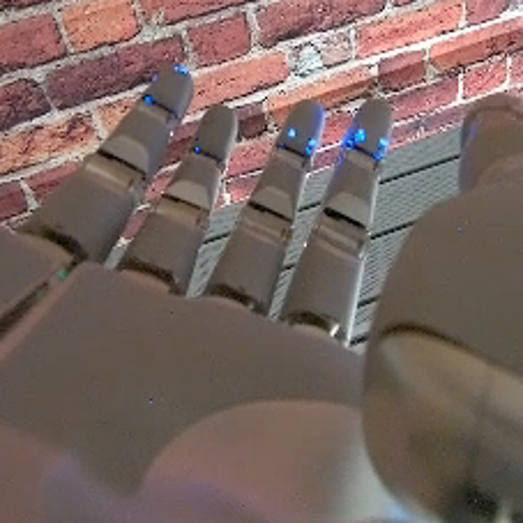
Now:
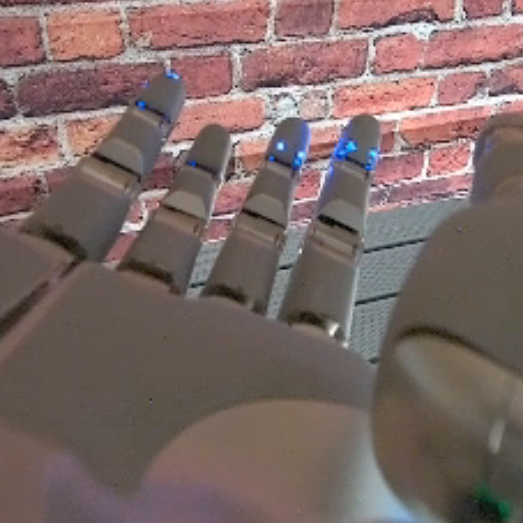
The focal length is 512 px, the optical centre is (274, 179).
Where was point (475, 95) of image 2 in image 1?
[508, 8]
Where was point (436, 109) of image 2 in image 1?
[467, 29]
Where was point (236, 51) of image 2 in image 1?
[250, 10]
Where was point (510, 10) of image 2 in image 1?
out of view
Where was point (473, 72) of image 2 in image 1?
out of view
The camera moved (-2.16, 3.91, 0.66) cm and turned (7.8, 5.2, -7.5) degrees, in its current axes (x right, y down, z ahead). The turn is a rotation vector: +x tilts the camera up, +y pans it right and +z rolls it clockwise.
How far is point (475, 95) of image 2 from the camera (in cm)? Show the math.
In image 1: (508, 8)
Lens distortion: small, but non-square pixels can throw off triangulation
Depth ≈ 86.4 cm
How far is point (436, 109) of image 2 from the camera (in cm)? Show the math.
In image 1: (467, 29)
Lens distortion: small, but non-square pixels can throw off triangulation
Depth ≈ 85.8 cm
